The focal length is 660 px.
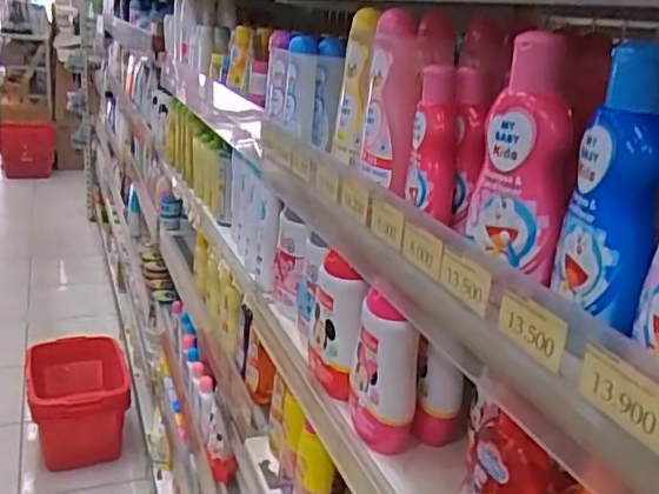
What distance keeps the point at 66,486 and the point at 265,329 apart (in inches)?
60.06

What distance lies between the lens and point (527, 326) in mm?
348

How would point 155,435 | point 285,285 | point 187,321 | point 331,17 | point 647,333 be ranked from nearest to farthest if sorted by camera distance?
1. point 647,333
2. point 285,285
3. point 331,17
4. point 187,321
5. point 155,435

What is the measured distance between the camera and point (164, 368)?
180.6cm

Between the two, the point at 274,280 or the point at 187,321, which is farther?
the point at 187,321

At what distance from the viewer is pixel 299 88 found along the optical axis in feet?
2.481

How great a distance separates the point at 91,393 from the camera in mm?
2016

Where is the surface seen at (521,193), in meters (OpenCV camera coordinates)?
(0.110, -0.031, 0.375)

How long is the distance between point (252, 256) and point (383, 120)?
1.405 ft

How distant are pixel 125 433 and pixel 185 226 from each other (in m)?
0.807

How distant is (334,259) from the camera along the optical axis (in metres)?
0.654

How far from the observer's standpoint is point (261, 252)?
90.1cm

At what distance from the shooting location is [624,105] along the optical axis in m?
0.318

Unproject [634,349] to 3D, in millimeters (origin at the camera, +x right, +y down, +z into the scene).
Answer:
(140, 47, 301)

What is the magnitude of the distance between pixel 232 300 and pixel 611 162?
2.683 feet

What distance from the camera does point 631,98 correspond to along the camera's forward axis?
12.45 inches

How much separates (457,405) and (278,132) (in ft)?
1.230

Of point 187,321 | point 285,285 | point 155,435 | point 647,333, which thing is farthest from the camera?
point 155,435

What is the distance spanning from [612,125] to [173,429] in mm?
1434

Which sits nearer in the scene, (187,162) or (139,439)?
(187,162)

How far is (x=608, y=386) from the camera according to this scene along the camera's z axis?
297 mm

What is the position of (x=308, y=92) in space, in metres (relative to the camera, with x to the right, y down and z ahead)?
(-0.024, -0.179, 0.760)

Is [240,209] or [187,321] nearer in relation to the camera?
[240,209]
